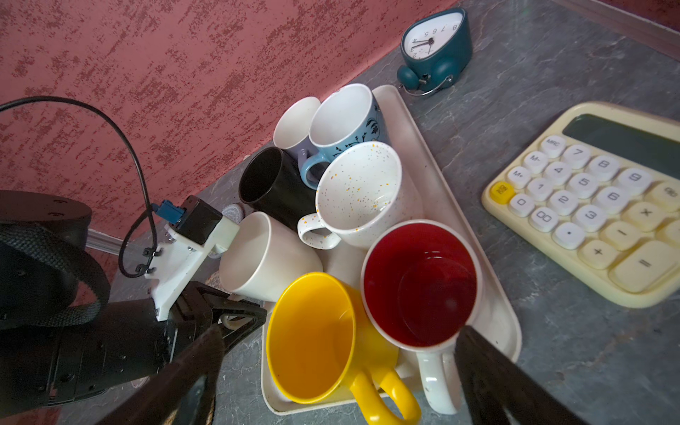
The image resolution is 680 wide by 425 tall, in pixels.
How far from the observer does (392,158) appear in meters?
0.217

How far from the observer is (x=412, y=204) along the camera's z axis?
212 millimetres

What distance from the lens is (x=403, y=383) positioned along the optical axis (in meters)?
0.195

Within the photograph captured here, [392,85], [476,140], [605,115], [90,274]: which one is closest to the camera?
[90,274]

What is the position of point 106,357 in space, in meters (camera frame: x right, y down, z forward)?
(-0.159, 0.099, 0.166)

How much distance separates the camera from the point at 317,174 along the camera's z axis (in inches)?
11.91

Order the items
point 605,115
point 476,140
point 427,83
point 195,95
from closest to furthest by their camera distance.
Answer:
point 605,115
point 476,140
point 427,83
point 195,95

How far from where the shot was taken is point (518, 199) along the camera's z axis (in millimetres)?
206

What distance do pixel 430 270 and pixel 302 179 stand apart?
0.171 meters

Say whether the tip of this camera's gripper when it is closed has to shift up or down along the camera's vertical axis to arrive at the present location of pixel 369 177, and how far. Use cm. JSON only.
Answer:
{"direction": "up", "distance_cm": 8.1}

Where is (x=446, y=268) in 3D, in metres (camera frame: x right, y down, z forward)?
(0.105, 0.056, 0.227)

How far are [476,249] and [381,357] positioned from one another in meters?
0.125

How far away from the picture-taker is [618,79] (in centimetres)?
22.7

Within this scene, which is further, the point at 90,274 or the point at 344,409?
the point at 344,409

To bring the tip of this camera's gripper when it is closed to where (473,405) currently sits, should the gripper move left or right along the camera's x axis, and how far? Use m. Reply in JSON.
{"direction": "right", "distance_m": 0.049}

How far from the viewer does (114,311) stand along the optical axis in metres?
0.183

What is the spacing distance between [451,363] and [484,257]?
9.5 cm

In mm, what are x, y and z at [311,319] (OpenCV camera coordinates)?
(-24, 103, 232)

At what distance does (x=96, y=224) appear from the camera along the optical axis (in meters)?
0.717

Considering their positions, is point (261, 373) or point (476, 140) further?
point (261, 373)

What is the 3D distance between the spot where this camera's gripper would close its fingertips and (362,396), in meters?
0.087

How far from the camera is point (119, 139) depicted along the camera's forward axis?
525 mm

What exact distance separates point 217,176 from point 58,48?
1.110ft

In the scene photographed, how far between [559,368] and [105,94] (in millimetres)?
725

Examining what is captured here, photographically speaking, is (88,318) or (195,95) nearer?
(88,318)

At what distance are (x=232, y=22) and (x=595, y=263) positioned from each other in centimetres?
53.7

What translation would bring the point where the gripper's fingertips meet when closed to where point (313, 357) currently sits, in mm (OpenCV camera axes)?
(-19, 81, 128)
